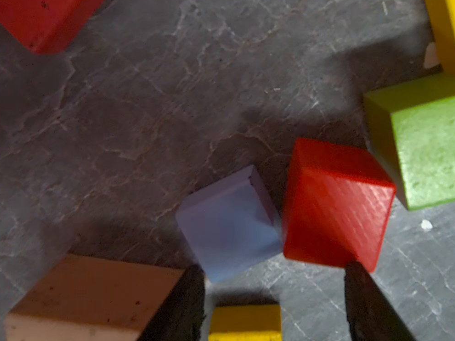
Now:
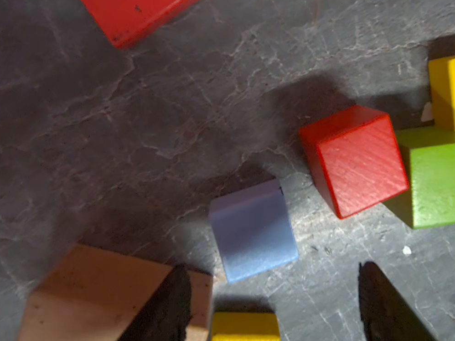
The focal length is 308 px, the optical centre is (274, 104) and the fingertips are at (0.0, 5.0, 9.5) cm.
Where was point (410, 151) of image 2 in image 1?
[391, 115]
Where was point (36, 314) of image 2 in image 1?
[15, 334]
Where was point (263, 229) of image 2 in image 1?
[239, 223]
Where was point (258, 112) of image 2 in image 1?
[218, 94]
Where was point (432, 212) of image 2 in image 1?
[431, 188]
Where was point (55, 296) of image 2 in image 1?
[28, 316]
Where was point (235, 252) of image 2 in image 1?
[211, 250]
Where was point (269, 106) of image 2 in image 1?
[229, 85]
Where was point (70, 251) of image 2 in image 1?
[58, 263]
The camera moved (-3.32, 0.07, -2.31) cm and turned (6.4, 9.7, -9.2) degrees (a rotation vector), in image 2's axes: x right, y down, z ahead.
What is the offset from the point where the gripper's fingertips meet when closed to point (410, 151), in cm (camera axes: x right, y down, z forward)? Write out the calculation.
Same point in image 1: (391, 115)
Lens distortion: small
Corrected for the turn = (391, 115) rotated by (-6.4, -9.7, 9.2) degrees = (330, 162)
Shift in x = 330 - 410 = -80 px
Pixels from centre = 330 - 274 = 56 px
Depth = (focal length · move right - pixels from centre · move ahead) / shift = (308 · (-3.32) - 56 · (-2.31)) / (-80) = (-1022.56 - (-129.36)) / (-80) = -893.2 / (-80) = 11.2 cm
Right of the camera = (x - centre x) · depth / focal length = (410 - 274) · 11.2 / 308 = 4.9 cm
Down from the camera = (y - centre y) · depth / focal length = (151 - 104) · 11.2 / 308 = 1.7 cm
Offset = (right, down, depth) - fingertips = (4.9, 1.7, 11.2) - (0.0, 5.0, 9.5) = (4.9, -3.3, 1.7) cm
Would closing now pinch that exact spot? no
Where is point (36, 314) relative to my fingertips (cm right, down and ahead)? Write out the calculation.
Same point in image 1: (15, 334)
Lens distortion: small
Corrected for the turn = (15, 334) rotated by (-6.4, -9.7, 9.2) degrees = (-178, 385)
Shift in x = -178 - 36 = -214 px
Pixels from centre = -178 - 274 = -452 px
Depth = (focal length · move right - pixels from centre · move ahead) / shift = (308 · (-3.32) - (-452) · (-2.31)) / (-214) = (-1022.56 - 1044.12) / (-214) = -2066.68 / (-214) = 9.7 cm
Right of the camera ≈ -7.6 cm
Down from the camera ≈ 6.2 cm
Offset = (right, down, depth) - fingertips = (-7.6, 6.2, 9.7) - (0.0, 5.0, 9.5) = (-7.6, 1.2, 0.2) cm
Would closing now pinch that exact spot? no
